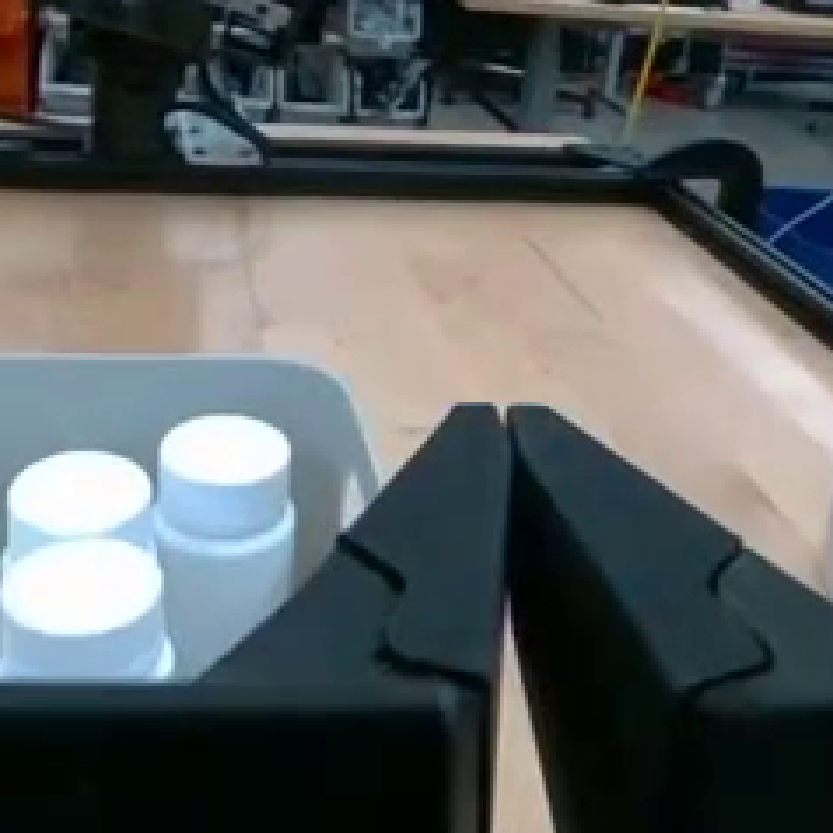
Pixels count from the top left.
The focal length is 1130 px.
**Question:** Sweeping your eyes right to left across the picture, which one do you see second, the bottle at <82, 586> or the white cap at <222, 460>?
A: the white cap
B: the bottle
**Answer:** B

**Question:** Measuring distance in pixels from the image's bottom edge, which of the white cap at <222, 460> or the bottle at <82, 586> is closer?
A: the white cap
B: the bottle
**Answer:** B

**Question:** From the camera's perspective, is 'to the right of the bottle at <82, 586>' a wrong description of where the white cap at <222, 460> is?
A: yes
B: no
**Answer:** B

